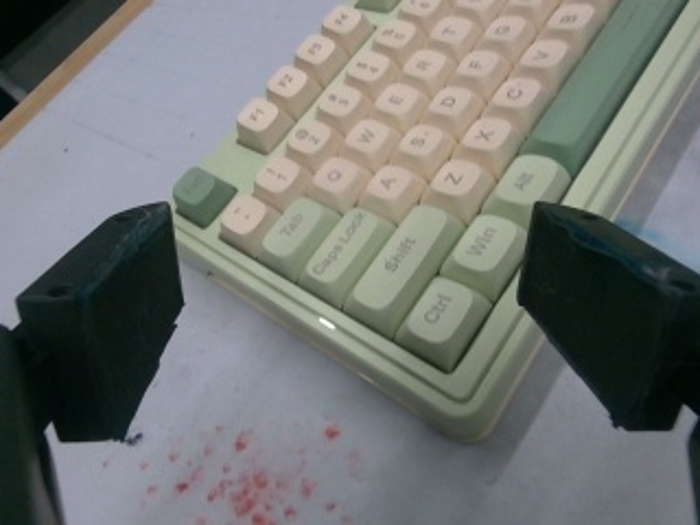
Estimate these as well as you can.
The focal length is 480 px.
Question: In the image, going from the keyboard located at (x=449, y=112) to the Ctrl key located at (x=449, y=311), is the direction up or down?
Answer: down

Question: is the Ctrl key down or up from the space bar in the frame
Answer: down

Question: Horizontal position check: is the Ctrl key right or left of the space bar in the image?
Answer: left

